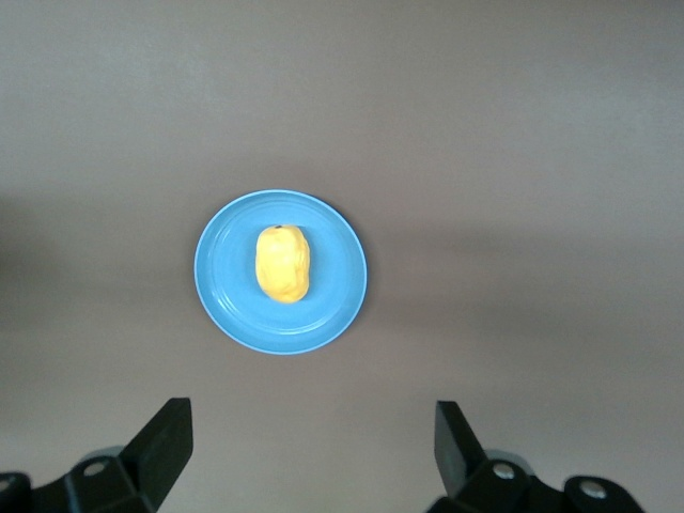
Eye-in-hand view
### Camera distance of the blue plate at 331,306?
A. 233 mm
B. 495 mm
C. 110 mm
B. 495 mm

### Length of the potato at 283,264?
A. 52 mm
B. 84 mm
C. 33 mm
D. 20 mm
B. 84 mm

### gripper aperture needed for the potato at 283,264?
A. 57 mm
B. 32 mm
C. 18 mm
A. 57 mm

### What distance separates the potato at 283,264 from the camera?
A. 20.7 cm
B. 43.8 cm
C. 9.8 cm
B. 43.8 cm

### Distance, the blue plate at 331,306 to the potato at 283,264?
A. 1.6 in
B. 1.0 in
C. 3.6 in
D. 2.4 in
C. 3.6 in

